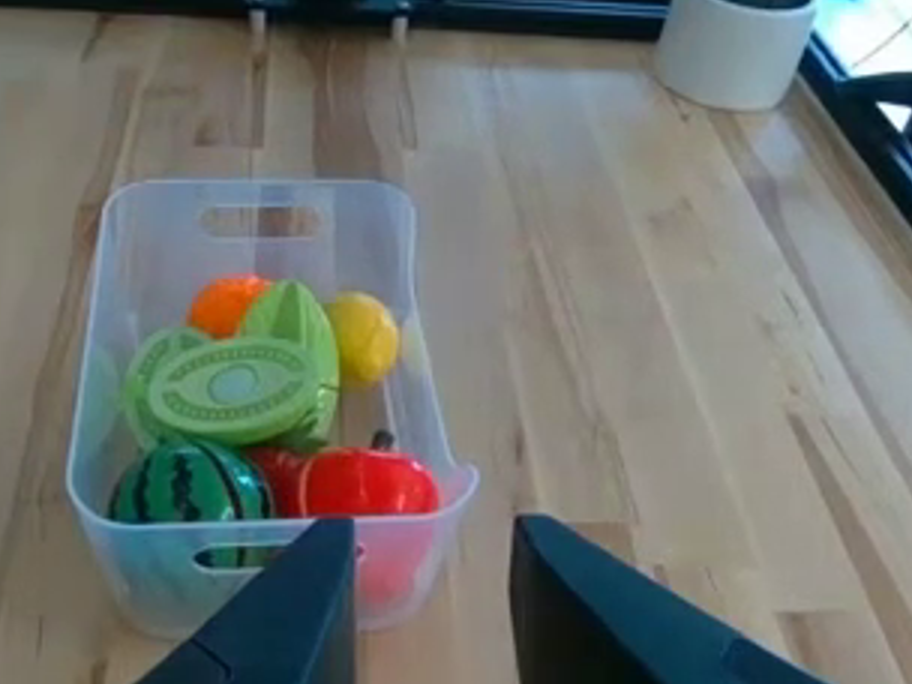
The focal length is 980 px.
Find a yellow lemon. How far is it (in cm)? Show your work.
Pixel: (364, 334)
Endpoints: (357, 291), (378, 382)
Size in the image = √((378 - 357)² + (382 - 291)²) = 93 px
Actual size ≈ 4.0 cm
Distance from the camera = focal length · actual size / size in the image = 980 · 4.0 / 93 = 42.2 cm
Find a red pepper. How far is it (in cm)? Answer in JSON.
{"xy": [358, 487], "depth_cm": 35.0}
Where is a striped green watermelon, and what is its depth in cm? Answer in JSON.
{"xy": [190, 487], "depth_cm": 34.6}
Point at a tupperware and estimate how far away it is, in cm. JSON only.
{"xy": [253, 406], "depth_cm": 37.2}
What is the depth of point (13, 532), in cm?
39.0
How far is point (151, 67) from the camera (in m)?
0.665
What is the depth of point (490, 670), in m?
0.370
